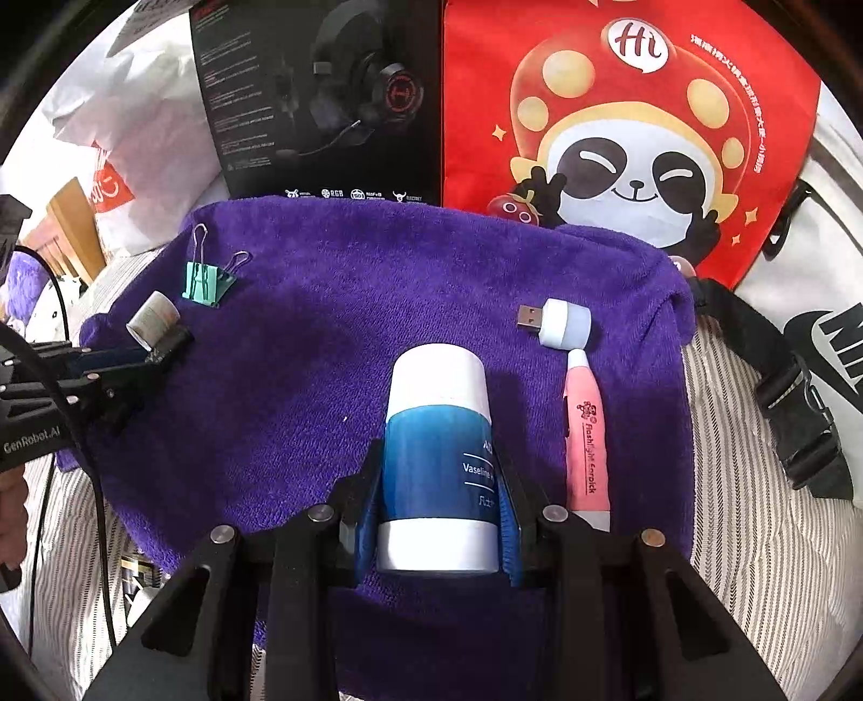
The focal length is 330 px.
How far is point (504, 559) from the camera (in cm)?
7.6
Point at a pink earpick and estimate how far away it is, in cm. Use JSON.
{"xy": [584, 437], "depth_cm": 11.9}
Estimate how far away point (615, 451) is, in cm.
12.3
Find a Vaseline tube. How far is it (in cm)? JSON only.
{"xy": [437, 431], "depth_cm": 9.5}
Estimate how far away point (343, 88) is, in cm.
15.3
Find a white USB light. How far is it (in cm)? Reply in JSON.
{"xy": [561, 323], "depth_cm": 14.2}
